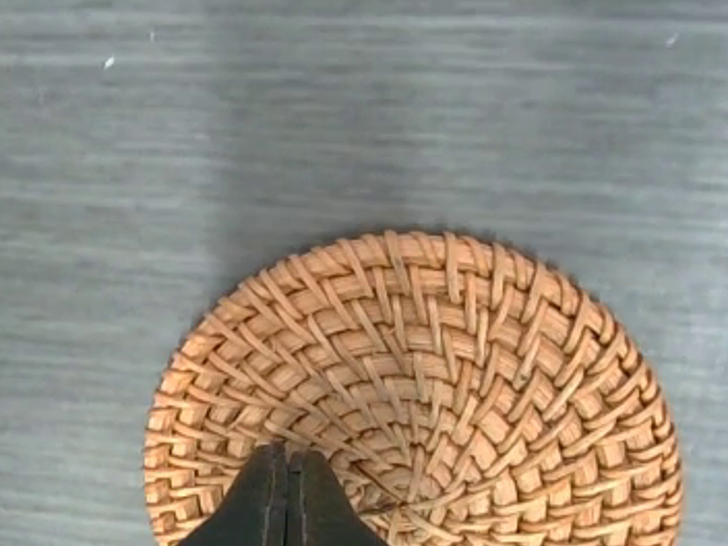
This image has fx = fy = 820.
Input: Is the spot at [228, 518] nearer to the camera than the spot at [710, 120], or the other way round? Answer in a sentence.
Output: The spot at [228, 518] is nearer.
Input: Depth estimate for the spot at [116, 127], please. (Unit: cm) Answer in a sentence.
Output: It's 14.3cm away.
Input: How far away from the viewer does the spot at [451, 443] sit (cm)? Answer in a sentence.
Output: It's 14.4cm away.
Input: What's the distance to the spot at [302, 5] from the camera position (cm)? Tell me briefly.
Output: About 13.6cm from the camera.
Input: How far apart are the spot at [710, 120] and the spot at [559, 420] in real space, point to point (cm)? Tell me briefly.
Output: Roughly 5.3cm.
